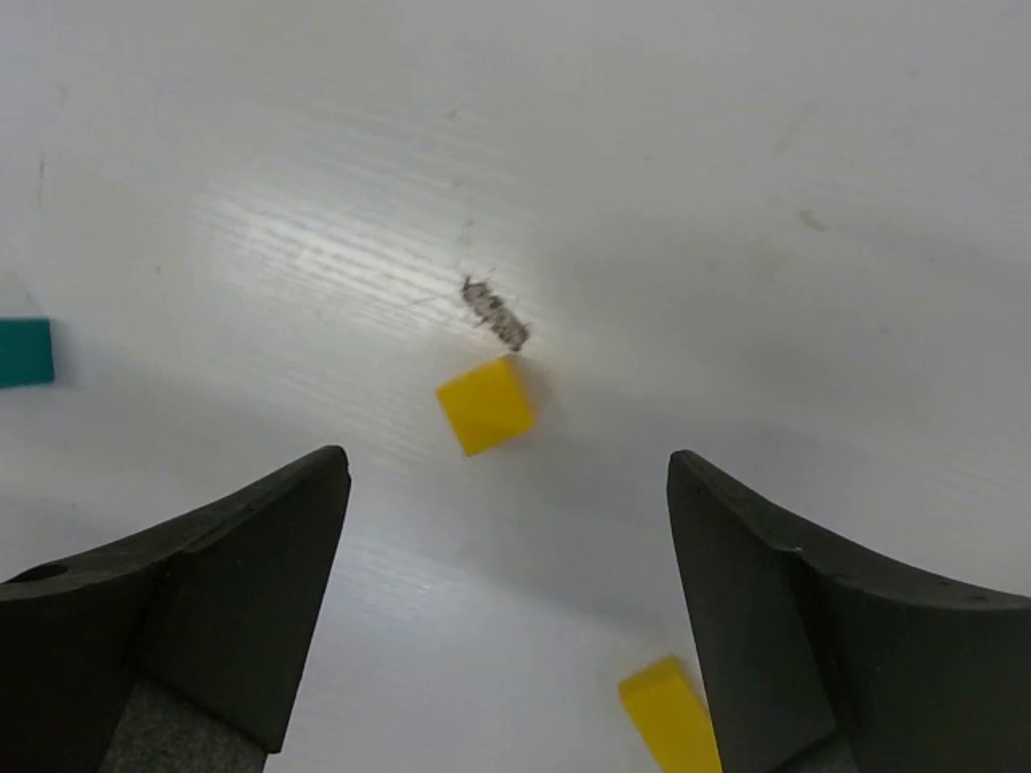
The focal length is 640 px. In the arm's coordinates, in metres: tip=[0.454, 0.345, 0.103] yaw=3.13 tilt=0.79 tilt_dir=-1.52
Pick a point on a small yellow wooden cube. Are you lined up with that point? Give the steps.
Small yellow wooden cube: pixel (485, 405)
Spot straight below the gripper: (524, 425)
Gap right in the picture ≈ -0.013 m
Gap up in the picture ≈ 0.007 m
Picture right, in the arm's axes = (cos(yaw), sin(yaw)) = (cos(3.13), sin(3.13)) = (-1.000, 0.012)
Picture up, in the arm's axes = (-sin(yaw), cos(yaw)) = (-0.012, -1.000)
Move = gap right × picture right + gap up × picture up = -0.013 × (-1.000, 0.012) + 0.007 × (-0.012, -1.000) = (0.013, -0.007) m
Goal = tip + move = (0.454, 0.345) + (0.013, -0.007) = (0.467, 0.338) m
Length of the move = √(0.013² + (-0.007)²) = 0.015 m
Lined up (within 0.02 m)? 0.015 < 0.02, so yes
